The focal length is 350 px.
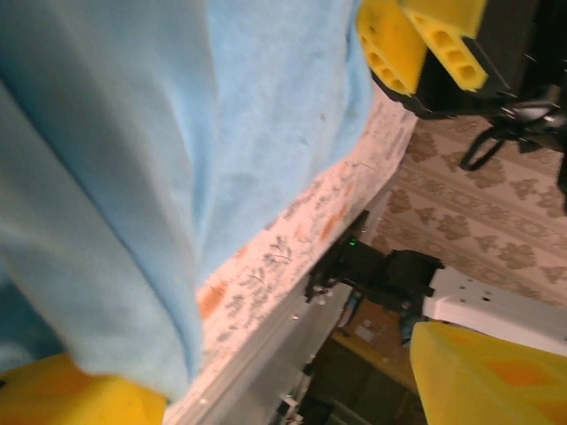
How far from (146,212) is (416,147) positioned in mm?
703

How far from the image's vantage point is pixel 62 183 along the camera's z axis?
0.074m

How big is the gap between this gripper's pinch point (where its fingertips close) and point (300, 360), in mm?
736

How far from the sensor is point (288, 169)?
18.6cm

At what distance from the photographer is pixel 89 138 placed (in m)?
0.078

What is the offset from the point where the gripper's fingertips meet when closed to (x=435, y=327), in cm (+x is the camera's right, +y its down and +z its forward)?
(3.5, -0.6, -0.9)

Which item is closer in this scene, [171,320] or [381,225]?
[171,320]

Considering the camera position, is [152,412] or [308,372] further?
[308,372]

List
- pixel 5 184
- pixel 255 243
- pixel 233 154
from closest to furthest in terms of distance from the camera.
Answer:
pixel 5 184 < pixel 233 154 < pixel 255 243

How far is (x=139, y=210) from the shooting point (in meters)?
0.086

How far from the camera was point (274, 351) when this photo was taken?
1.588 ft

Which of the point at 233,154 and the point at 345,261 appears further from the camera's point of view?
the point at 345,261

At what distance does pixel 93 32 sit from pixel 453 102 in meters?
0.204

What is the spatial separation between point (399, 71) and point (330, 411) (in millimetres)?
2535

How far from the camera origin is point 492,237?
698 mm

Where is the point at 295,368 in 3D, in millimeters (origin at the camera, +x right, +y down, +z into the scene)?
(20, 343, 756)

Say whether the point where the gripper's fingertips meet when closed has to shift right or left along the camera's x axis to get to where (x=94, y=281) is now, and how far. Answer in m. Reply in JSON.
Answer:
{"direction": "left", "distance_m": 0.044}

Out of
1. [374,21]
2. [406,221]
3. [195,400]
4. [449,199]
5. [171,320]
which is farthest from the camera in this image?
[406,221]

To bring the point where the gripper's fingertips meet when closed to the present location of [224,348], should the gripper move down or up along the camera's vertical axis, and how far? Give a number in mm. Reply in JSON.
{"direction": "down", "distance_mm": 85}

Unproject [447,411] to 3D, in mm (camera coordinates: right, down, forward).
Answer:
(35, 43, 74)

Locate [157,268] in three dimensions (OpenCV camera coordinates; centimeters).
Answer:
(-3.4, 1.5, 9.0)

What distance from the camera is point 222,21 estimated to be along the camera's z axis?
0.113 m

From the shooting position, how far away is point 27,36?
6.7 cm

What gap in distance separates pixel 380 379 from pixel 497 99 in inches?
232.59

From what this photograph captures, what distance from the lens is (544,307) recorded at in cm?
40.6

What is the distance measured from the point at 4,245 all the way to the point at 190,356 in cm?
5.9

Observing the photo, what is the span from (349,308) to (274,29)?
1.395 meters
